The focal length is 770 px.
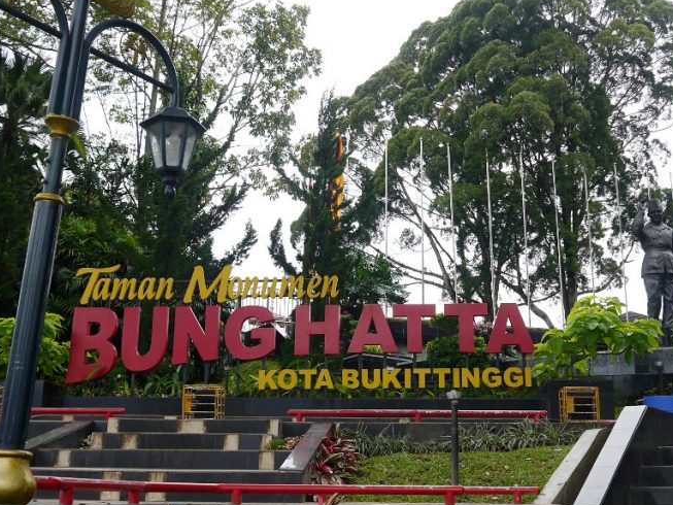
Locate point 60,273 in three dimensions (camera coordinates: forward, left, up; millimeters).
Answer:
(20620, 7177, -538)

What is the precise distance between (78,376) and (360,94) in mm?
21246

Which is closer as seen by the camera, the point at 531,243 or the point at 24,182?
the point at 24,182

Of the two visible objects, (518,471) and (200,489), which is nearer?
(200,489)

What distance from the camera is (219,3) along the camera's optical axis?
28627 millimetres

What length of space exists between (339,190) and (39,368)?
7795mm

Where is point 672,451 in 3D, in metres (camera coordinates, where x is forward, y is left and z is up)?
(8.64, -3.86, -2.29)

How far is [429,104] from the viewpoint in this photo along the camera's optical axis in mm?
29198

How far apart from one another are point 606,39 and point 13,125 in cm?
2019

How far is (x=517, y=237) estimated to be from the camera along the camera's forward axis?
95.3 feet

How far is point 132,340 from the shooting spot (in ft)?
54.4

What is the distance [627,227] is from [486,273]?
19.9 ft

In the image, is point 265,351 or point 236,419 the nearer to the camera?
point 236,419

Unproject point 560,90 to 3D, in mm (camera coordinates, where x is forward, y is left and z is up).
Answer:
(26552, -7919, 5750)

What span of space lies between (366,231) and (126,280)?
9.26 metres

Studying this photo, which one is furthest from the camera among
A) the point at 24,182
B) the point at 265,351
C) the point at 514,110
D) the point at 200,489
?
the point at 514,110

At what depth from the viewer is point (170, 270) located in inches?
737

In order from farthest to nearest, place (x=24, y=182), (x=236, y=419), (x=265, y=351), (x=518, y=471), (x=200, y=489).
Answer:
(x=24, y=182), (x=265, y=351), (x=236, y=419), (x=518, y=471), (x=200, y=489)

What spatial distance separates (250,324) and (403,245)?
15.9 metres

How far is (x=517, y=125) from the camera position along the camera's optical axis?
88.7 feet

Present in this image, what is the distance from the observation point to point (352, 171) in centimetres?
3241

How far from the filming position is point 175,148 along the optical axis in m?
5.85

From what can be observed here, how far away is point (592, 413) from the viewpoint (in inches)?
526
